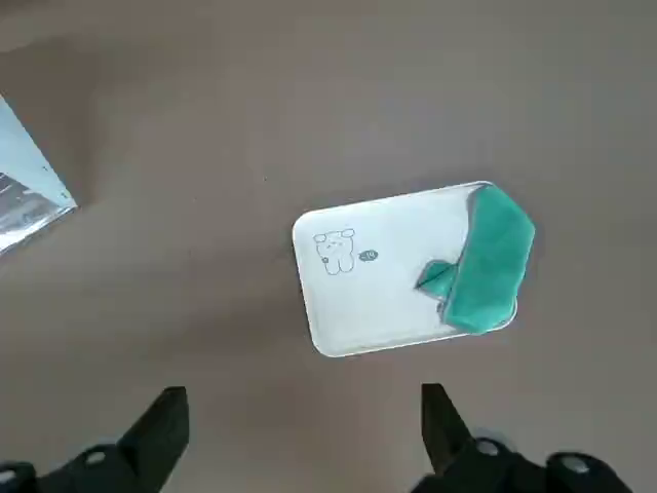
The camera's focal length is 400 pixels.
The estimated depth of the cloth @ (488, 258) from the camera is 56cm.
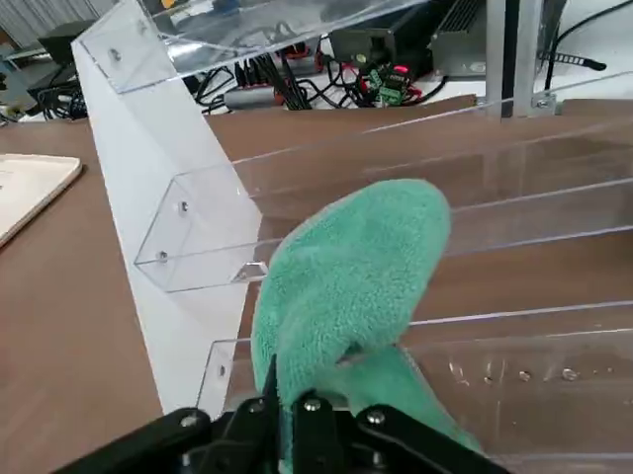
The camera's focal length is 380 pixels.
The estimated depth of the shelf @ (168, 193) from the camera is 25cm.
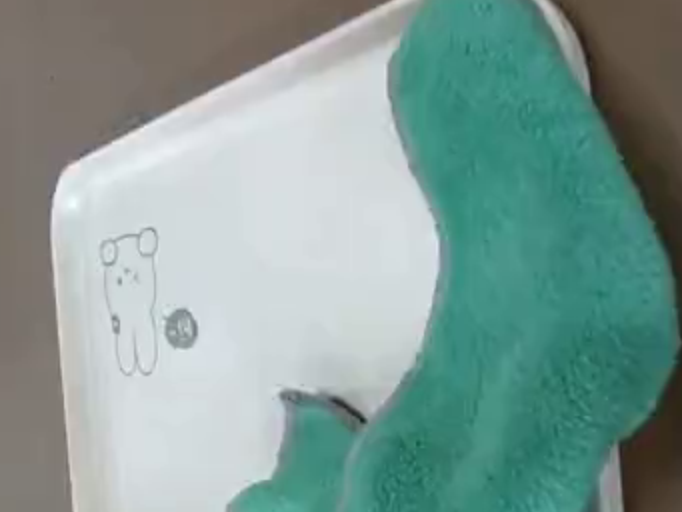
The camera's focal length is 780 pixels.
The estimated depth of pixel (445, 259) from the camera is 17cm.
